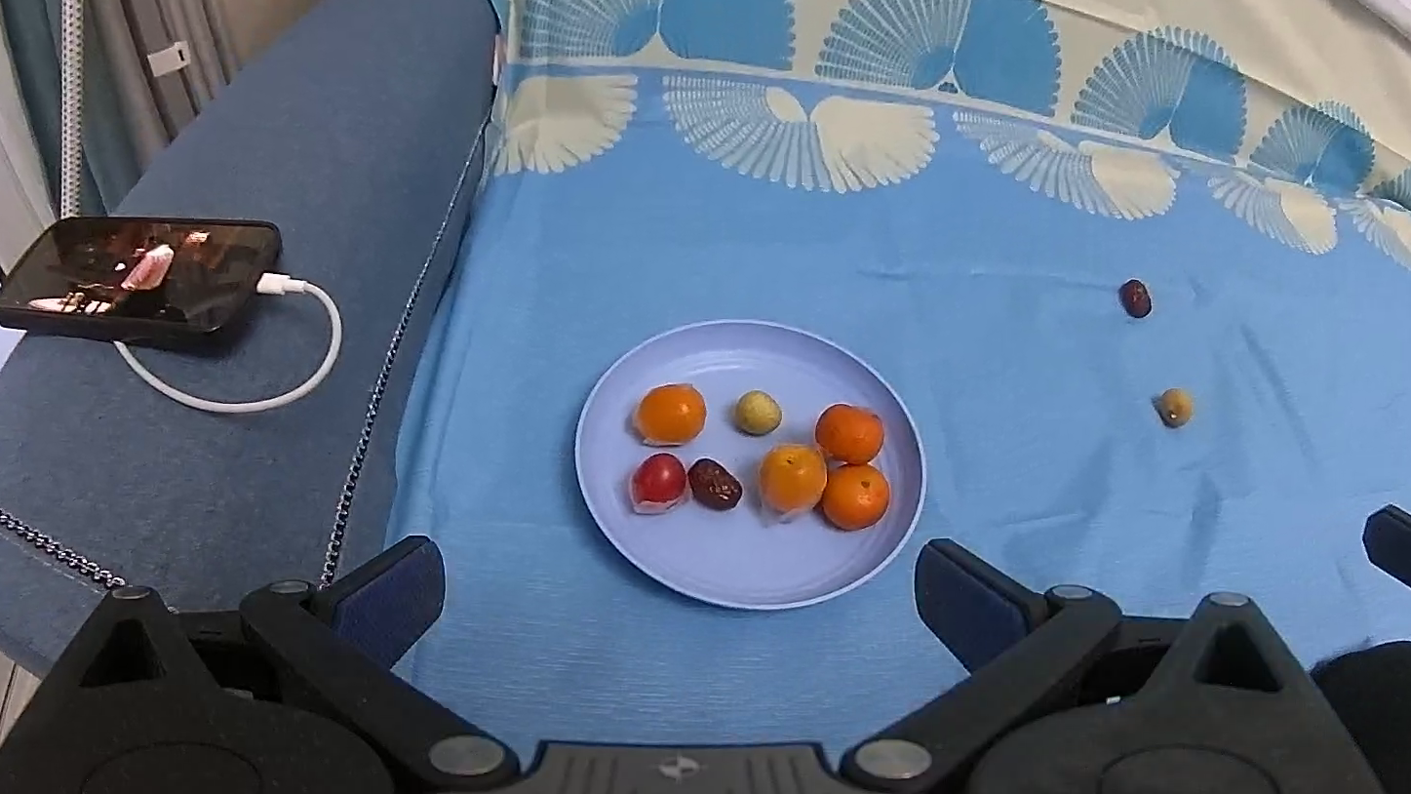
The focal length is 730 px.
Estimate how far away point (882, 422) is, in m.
0.432
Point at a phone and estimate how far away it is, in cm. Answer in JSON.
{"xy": [156, 283], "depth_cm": 26.4}
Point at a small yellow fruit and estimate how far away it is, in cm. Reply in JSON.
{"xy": [757, 415], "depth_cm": 42.3}
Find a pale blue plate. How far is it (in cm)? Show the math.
Position in the image: (741, 560)
Edges: (576, 465), (924, 465)
Apparent span = 924 - 576 = 348 px
Real span ~ 19.8 cm
Depth = focal length * real span / apparent span = 730 * 19.8 / 348 = 41.5 cm
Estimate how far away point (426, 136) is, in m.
0.474
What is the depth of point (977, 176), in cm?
63.7
